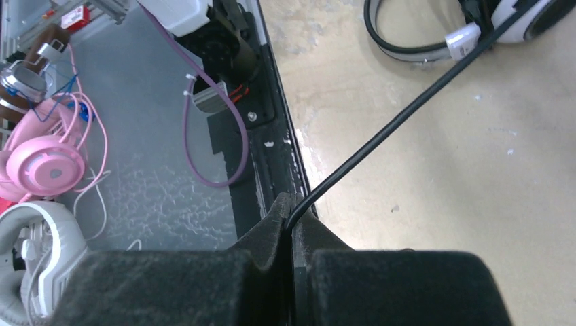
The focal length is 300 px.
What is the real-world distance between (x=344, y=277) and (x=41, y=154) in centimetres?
62.4

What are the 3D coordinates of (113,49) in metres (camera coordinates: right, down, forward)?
(-0.373, -0.246, 0.605)

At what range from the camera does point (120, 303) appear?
30 millimetres

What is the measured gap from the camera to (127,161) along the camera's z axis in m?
0.531

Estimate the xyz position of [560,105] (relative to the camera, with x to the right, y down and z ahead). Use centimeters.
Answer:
(28.4, -6.6, 31.0)

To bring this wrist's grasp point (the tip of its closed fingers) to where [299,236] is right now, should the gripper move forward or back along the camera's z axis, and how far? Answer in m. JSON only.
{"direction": "back", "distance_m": 0.061}

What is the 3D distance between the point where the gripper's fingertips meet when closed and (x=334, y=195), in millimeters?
244

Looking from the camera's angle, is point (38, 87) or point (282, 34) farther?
point (38, 87)

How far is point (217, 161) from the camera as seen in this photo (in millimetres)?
456

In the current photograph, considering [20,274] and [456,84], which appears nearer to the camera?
[456,84]

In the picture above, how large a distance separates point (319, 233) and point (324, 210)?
302 millimetres

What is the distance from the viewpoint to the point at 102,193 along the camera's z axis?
54.0 cm

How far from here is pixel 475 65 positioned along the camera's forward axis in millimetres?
348

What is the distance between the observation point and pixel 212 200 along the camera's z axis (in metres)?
0.447

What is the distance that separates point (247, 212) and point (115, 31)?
0.505 metres

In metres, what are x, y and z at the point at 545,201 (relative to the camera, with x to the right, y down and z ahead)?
(0.259, 0.035, 0.300)

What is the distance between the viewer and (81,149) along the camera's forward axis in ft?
1.870

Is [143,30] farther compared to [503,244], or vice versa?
[143,30]

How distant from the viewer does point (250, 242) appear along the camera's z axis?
0.275ft

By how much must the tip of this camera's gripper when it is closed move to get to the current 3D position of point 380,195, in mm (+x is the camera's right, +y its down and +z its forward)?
(109, 19, 214)

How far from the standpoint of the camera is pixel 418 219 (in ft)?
1.125

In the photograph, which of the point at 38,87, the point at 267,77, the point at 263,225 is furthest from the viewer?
the point at 38,87

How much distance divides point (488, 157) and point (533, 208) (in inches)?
2.62

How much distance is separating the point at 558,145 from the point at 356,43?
0.869ft

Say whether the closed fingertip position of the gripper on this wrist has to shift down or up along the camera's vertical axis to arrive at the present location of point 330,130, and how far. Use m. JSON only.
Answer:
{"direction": "up", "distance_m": 0.066}

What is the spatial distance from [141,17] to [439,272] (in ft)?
2.353

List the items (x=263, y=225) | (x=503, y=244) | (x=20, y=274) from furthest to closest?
(x=20, y=274)
(x=503, y=244)
(x=263, y=225)
